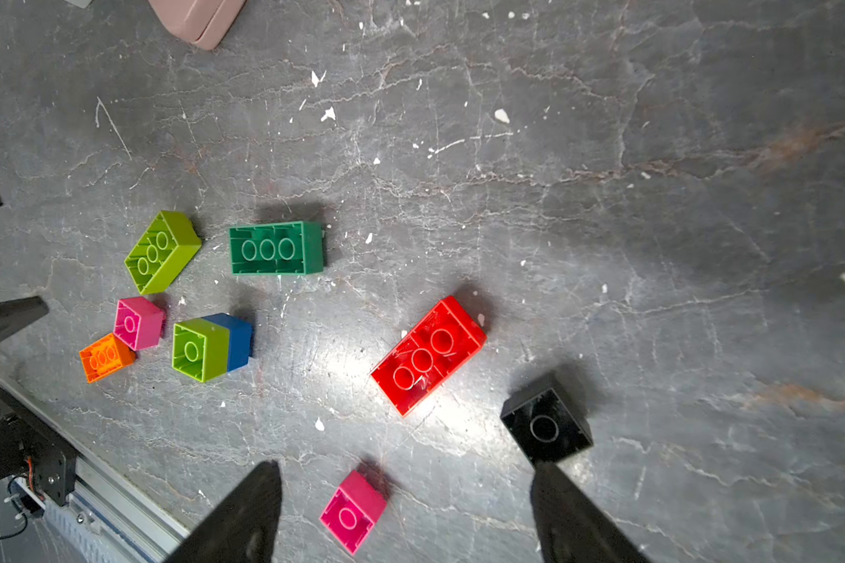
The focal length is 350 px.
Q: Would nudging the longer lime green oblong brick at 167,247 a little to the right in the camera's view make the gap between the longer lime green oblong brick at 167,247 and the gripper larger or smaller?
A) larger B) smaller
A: B
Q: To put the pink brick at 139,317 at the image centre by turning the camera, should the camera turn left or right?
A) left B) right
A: A
